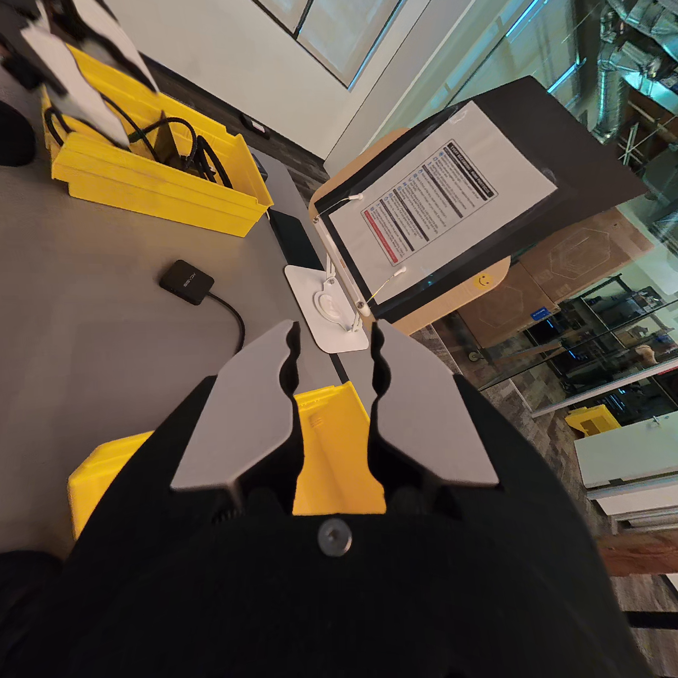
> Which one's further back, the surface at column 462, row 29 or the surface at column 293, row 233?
The surface at column 462, row 29.
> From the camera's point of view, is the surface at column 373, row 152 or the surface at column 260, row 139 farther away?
The surface at column 260, row 139 lies farther out.
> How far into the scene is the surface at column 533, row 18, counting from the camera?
About 3.17 meters from the camera.
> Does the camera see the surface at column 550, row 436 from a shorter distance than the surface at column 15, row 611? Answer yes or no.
No.
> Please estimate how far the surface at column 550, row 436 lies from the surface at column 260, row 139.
Straight line: 4.62 meters.
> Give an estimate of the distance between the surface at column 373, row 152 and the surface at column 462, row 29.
3.52 meters
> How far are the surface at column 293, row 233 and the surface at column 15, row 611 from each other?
I get 0.71 meters.
